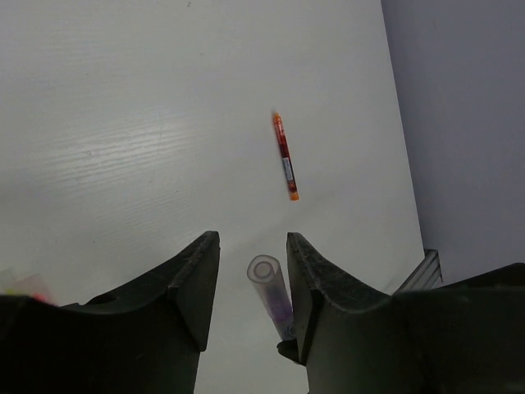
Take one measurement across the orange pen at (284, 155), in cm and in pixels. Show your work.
Actual size ≈ 11.7 cm
Opposite edges: (275, 112), (295, 200)
Size in the image = √((295 − 275)² + (200 − 112)²) = 90 px
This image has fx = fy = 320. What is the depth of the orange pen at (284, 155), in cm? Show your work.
Distance from the camera = focal length × actual size / size in the image = 320 × 11.7 / 90 = 41.6 cm
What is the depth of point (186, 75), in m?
0.326
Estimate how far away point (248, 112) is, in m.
0.381
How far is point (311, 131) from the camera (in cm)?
45.7
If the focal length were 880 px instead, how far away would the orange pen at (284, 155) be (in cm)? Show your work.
Distance from the camera = focal length × actual size / size in the image = 880 × 11.7 / 90 = 114.4 cm
